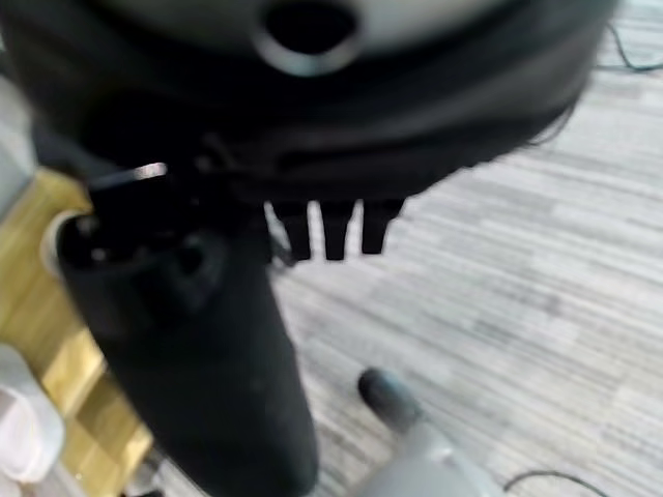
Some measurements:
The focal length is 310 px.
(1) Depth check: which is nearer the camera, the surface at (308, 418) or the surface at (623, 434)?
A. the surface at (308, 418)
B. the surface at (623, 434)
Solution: A
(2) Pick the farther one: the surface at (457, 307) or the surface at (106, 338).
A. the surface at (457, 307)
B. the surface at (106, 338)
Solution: A
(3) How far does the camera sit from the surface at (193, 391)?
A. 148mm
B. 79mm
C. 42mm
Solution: B
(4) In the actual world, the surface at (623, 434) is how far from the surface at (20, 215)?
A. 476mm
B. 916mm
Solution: B
